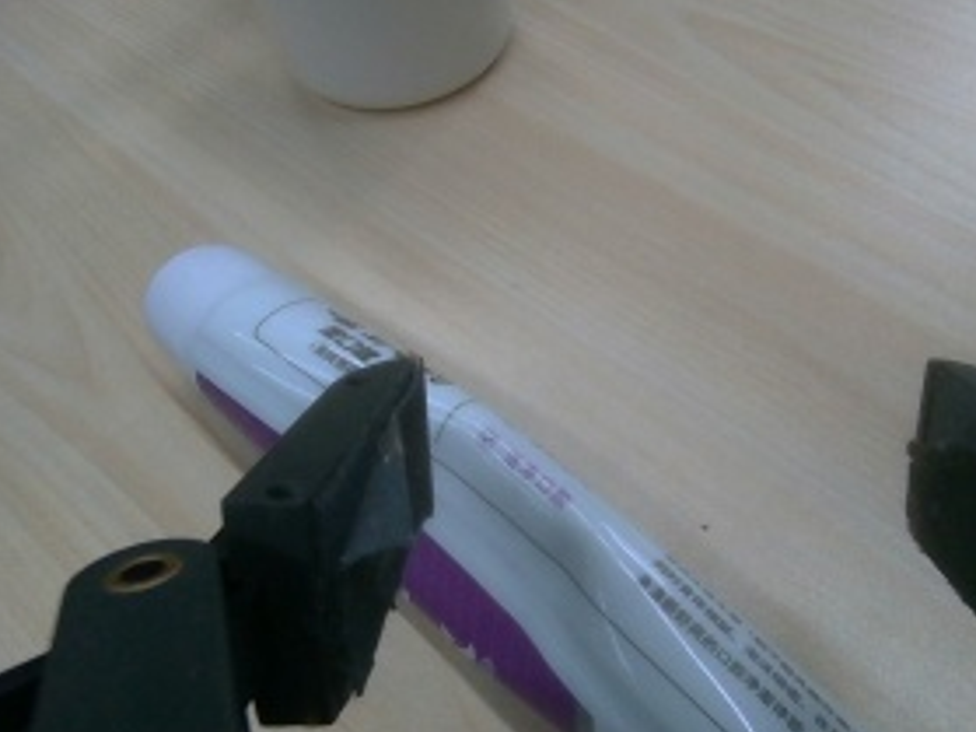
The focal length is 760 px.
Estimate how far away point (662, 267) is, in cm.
18.5
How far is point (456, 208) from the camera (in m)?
0.199
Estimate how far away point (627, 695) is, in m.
0.106
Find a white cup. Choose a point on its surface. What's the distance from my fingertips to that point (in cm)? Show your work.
Where the fingertips would meet: pixel (660, 412), depth ≈ 11.2 cm
White cup: pixel (376, 15), depth ≈ 19.4 cm
Forward = object depth - fingertip depth = 19.4 - 11.2 = 8.2 cm
Right of the fingertips ≈ -6.6 cm
Down from the fingertips ≈ -9.5 cm
Straight-line distance = sqrt(forward^2 + right^2 + down^2) = sqrt(8.2^2 + (-6.6)^2 + (-9.5)^2) = 14.2 cm
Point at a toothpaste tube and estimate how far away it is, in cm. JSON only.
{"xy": [543, 527], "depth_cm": 11.9}
